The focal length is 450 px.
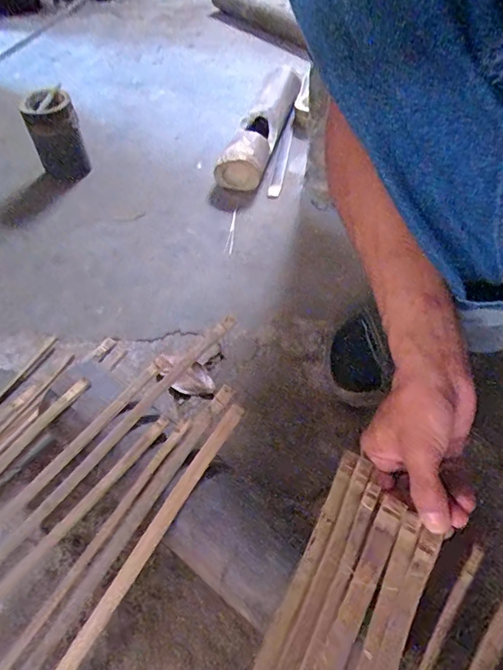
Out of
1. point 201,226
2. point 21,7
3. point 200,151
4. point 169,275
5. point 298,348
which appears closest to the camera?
point 298,348

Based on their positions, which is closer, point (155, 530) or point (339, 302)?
point (155, 530)

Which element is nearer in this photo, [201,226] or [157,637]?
[157,637]

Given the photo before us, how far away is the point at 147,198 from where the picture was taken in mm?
713

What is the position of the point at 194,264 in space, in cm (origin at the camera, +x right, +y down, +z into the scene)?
(-7.6, -9.5, 61.1)

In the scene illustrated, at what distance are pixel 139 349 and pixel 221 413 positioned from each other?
0.184 m

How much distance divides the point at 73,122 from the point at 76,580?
2.126ft

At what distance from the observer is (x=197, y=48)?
1.044 metres

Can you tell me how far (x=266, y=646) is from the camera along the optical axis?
285 millimetres

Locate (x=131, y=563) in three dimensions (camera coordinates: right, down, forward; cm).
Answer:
(-8.5, 16.2, 32.2)

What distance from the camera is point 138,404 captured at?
0.390m

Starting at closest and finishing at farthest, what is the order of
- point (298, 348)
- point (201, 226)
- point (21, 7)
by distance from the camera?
point (298, 348), point (201, 226), point (21, 7)

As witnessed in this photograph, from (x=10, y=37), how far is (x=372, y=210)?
3.676 feet

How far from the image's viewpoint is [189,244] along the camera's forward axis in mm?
636

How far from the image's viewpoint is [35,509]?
1.167ft

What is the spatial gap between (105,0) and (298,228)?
1011 millimetres

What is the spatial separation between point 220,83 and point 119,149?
0.272m

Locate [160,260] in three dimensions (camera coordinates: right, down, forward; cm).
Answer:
(-12.3, -10.1, 61.7)

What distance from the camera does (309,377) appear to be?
0.493m

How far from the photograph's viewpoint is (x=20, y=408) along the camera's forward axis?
1.513ft

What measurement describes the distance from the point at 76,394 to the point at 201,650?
231 millimetres

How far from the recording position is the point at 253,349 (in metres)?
0.518

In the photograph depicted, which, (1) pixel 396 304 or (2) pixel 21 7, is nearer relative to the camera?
(1) pixel 396 304
